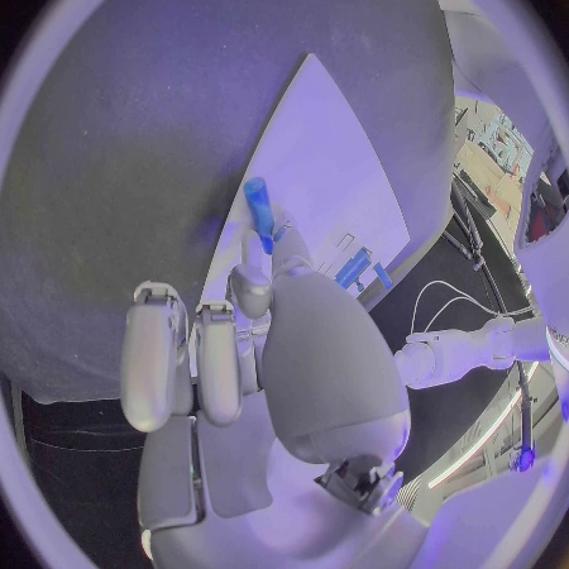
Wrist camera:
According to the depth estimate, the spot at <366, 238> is 21.8cm from the camera.
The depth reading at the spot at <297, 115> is 8.3cm.
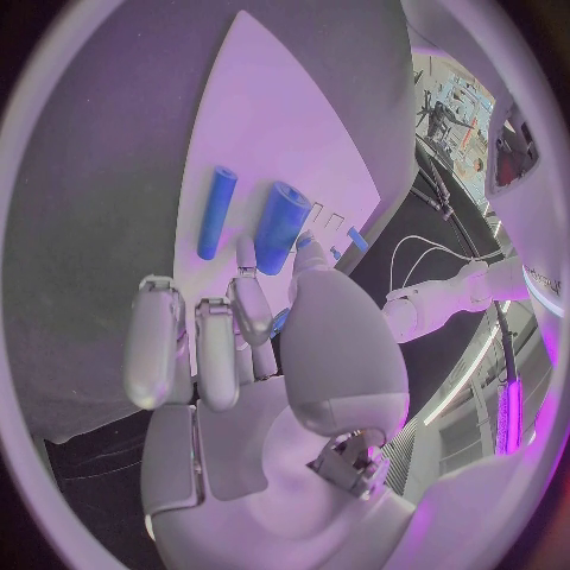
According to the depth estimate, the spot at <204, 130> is 6.3cm from the camera.
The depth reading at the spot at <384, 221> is 52.2cm.
